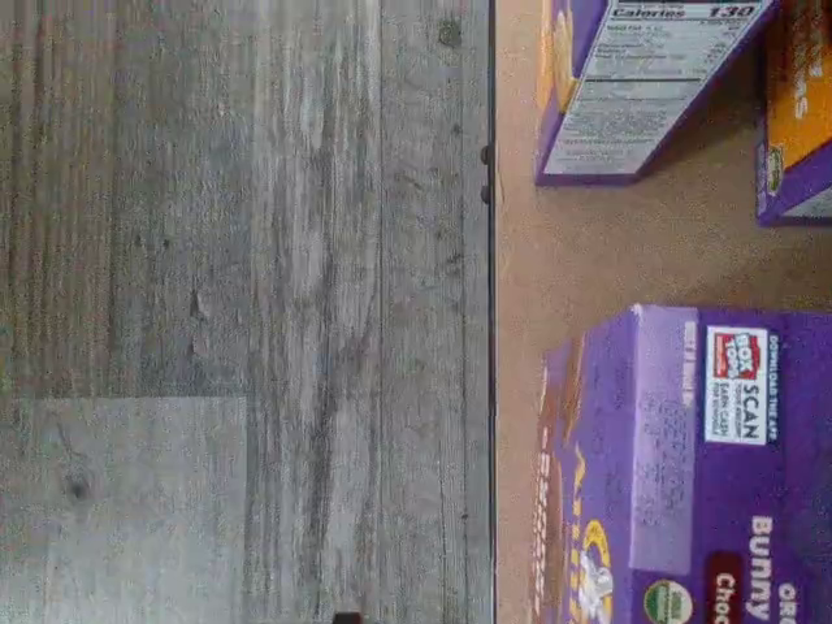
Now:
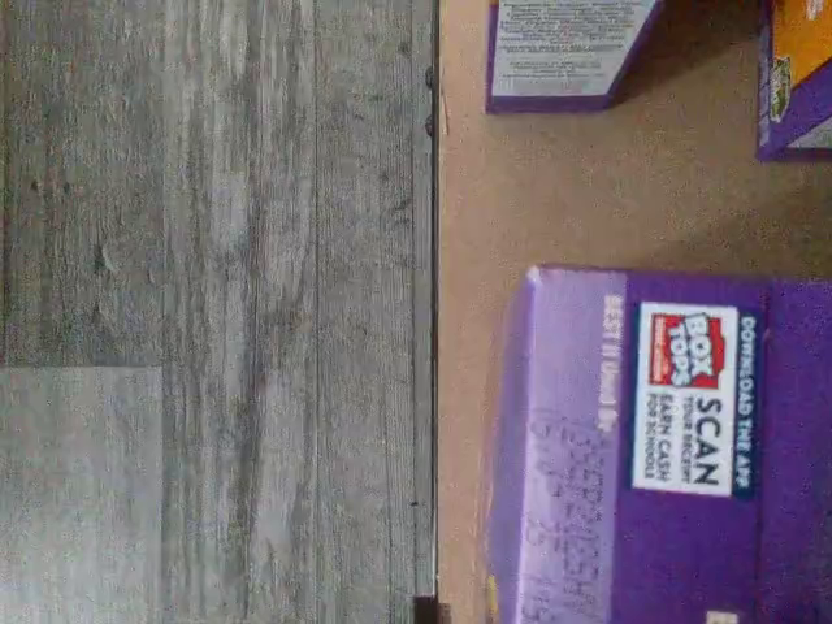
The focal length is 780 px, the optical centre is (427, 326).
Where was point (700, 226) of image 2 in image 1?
[711, 279]
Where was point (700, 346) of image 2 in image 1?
[744, 353]
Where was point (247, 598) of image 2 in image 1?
[318, 600]
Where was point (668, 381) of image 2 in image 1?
[726, 375]
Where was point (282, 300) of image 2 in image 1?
[351, 339]
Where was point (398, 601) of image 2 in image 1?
[451, 603]
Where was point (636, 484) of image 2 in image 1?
[707, 438]
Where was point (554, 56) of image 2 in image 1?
[599, 146]
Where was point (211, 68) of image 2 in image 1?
[292, 143]
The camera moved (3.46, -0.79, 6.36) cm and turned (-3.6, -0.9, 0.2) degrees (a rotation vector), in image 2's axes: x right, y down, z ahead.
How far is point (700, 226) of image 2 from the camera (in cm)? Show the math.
Same point in image 1: (711, 279)
Lens distortion: small
Corrected for the turn = (711, 279) rotated by (3.6, 0.9, -0.2) degrees = (726, 228)
Disparity in x = 726 - 700 = 26 px
Pixels from centre = 726 - 427 = 299 px
Depth = (focal length × move right - pixels from centre × move ahead) / disparity = (780 × 3.46 - 299 × 6.36) / 26 = (2698.8 - 1901.64) / 26 = 797.16 / 26 = 30.7 cm
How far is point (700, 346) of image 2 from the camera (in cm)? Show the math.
Same point in image 1: (744, 353)
Lens distortion: small
Corrected for the turn = (744, 353) rotated by (3.6, 0.9, -0.2) degrees = (758, 303)
Disparity in x = 758 - 700 = 58 px
Pixels from centre = 758 - 427 = 331 px
Depth = (focal length × move right - pixels from centre × move ahead) / disparity = (780 × 3.46 - 331 × 6.36) / 58 = (2698.8 - 2105.16) / 58 = 593.64 / 58 = 10.2 cm
